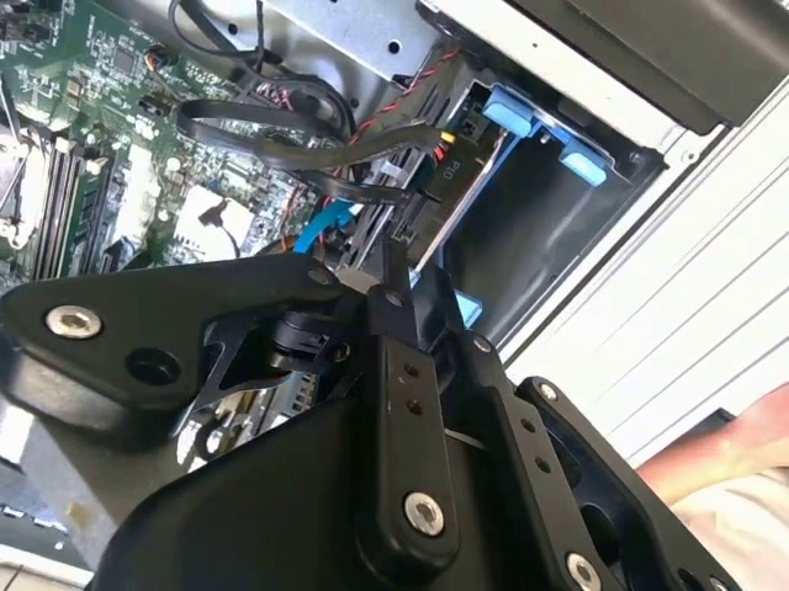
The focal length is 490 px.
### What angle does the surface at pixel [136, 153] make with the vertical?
87 deg

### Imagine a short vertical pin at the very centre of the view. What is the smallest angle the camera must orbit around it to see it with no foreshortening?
56 deg

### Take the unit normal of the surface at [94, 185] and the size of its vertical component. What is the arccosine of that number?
77 deg

